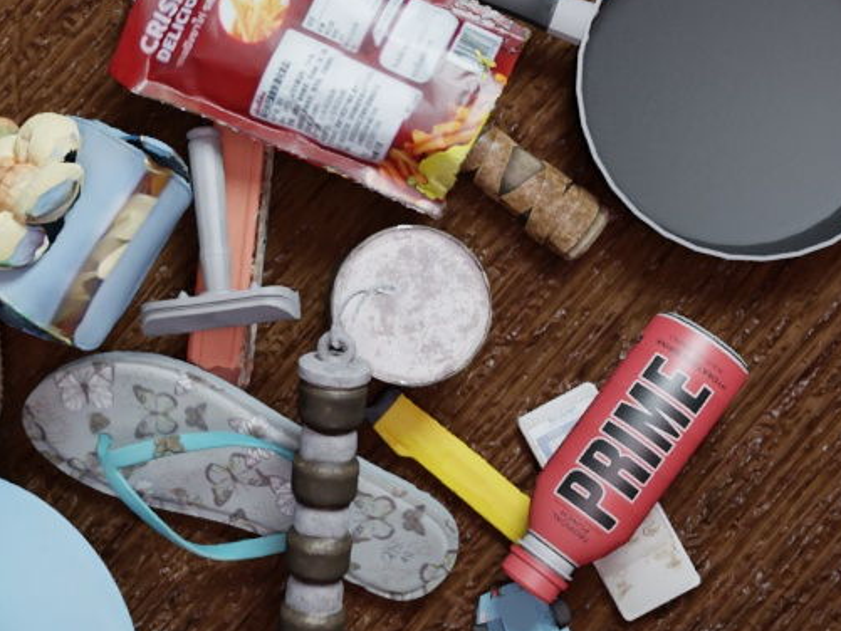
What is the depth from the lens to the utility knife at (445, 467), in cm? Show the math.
Opposite edges: (371, 404), (526, 529)
Actual span across the view ≈ 11.9 cm
Apparent span = √((526 - 371)² + (529 - 404)²) = 199 px
Focal length ≈ 1540 px
Depth = focal length × actual span / apparent span = 1540 × 11.9 / 199 = 92.1 cm
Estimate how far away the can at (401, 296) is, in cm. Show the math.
Opposite edges: (411, 224), (411, 388)
Actual span across the view ≈ 9.5 cm
Apparent span = 388 - 224 = 164 px
Depth = focal length × actual span / apparent span = 1540 × 9.5 / 164 = 89.2 cm
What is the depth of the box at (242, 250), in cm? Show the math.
Opposite edges: (245, 133), (216, 375)
Actual span across the view ≈ 14.4 cm
Apparent span = √((245 - 216)² + (375 - 133)²) = 244 px
Depth = focal length × actual span / apparent span = 1540 × 14.4 / 244 = 90.9 cm
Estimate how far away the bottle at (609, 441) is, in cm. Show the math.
Opposite edges: (708, 331), (522, 589)
Actual span across the view ≈ 18.2 cm
Apparent span = √((708 - 522)² + (589 - 331)²) = 318 px
Depth = focal length × actual span / apparent span = 1540 × 18.2 / 318 = 88.1 cm
